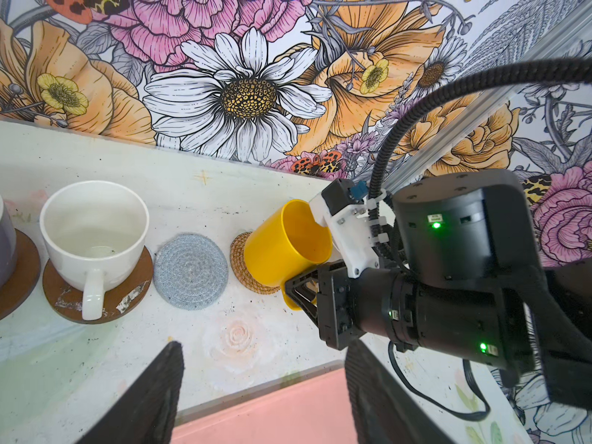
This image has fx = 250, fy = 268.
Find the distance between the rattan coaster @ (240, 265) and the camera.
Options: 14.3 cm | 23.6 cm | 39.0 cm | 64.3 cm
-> 39.0 cm
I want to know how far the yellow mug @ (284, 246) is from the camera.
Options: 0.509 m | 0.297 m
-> 0.297 m
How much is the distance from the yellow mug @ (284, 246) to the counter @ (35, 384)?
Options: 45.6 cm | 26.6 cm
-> 26.6 cm
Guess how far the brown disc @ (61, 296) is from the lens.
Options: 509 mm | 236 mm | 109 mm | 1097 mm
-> 236 mm
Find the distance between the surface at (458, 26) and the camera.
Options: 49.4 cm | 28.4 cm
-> 49.4 cm
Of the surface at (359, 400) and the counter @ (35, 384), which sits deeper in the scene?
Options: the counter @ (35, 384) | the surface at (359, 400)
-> the counter @ (35, 384)
